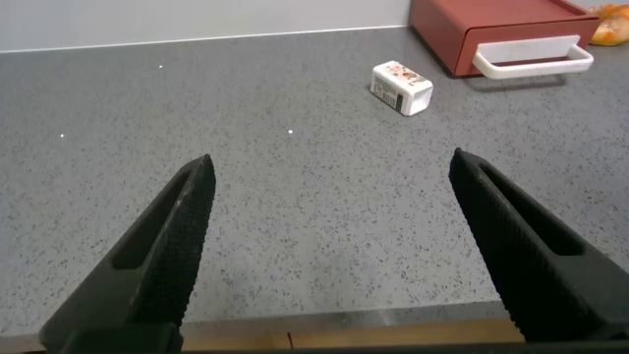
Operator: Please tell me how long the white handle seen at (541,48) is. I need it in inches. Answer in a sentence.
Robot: The true length of the white handle seen at (541,48), not its pixel size, is 6.1 in.
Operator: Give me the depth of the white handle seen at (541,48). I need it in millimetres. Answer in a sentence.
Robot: The white handle seen at (541,48) lies at roughly 459 mm from the camera.
